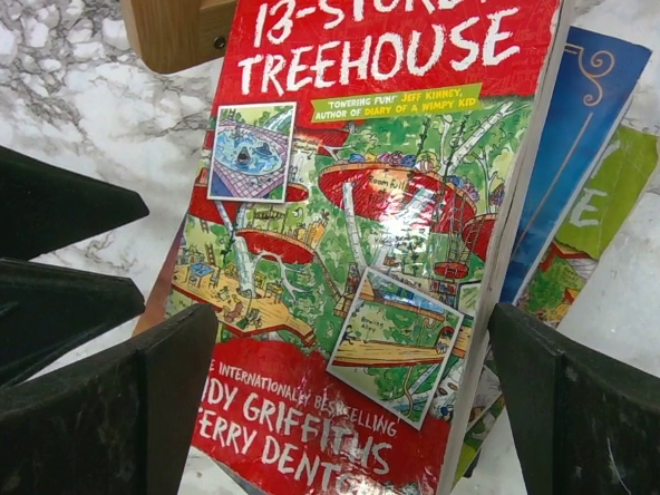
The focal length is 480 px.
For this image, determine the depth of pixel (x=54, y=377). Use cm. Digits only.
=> 9.4
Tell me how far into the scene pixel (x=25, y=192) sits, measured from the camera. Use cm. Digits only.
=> 21.4
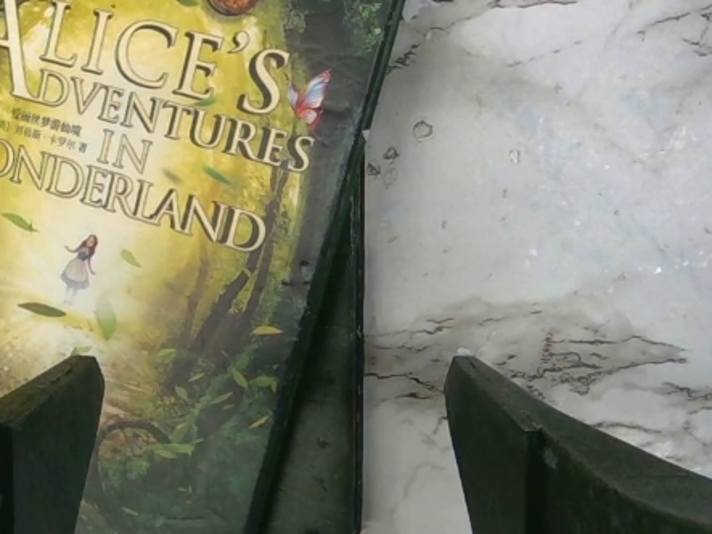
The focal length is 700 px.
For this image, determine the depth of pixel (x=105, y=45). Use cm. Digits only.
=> 19.6
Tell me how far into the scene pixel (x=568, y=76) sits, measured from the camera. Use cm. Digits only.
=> 20.9
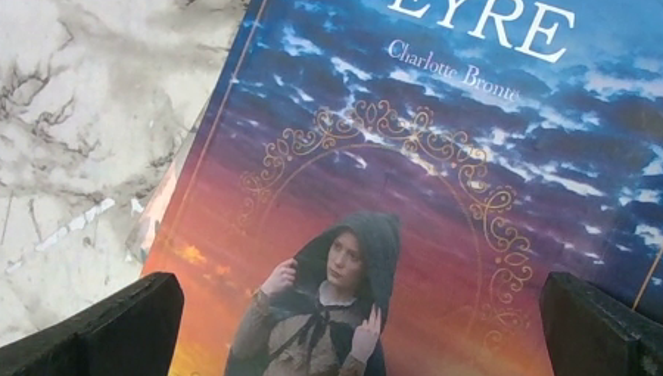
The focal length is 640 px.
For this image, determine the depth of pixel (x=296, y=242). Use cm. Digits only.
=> 18.3
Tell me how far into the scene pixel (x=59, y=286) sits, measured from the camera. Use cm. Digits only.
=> 36.6
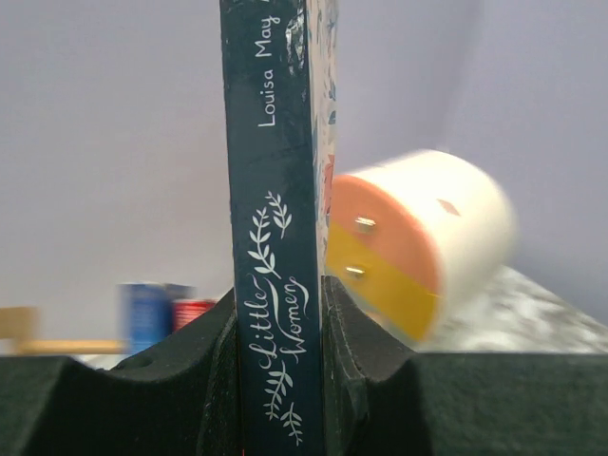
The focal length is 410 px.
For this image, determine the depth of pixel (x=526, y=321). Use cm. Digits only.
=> 66.1
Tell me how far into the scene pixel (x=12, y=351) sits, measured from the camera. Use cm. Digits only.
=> 41.2
